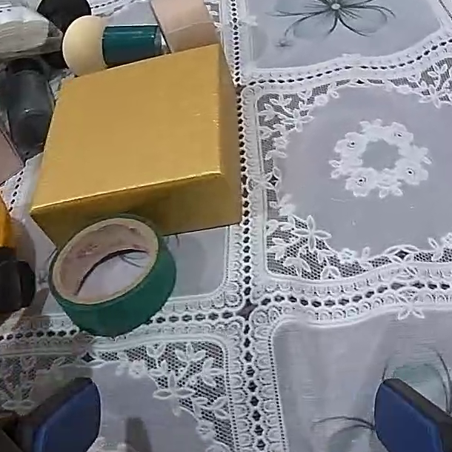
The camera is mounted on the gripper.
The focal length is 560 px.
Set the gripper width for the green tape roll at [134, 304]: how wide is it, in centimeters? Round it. 5 cm or so.
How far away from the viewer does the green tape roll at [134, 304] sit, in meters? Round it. It's about 0.20 m away.
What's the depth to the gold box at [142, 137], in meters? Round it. Close to 0.23 m.
